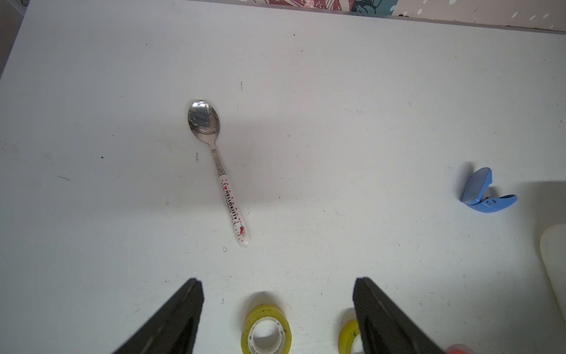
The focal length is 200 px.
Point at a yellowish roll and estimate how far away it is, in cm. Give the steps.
Pixel: (266, 312)
Endpoints: (243, 329), (289, 329)
Apparent span = 289 - 243 = 46 px
Real span ≈ 4.6 cm
Depth = focal length * real span / apparent span = 200 * 4.6 / 46 = 20.0 cm
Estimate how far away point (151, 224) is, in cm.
22.3
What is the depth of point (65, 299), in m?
0.20
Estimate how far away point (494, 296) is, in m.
0.25
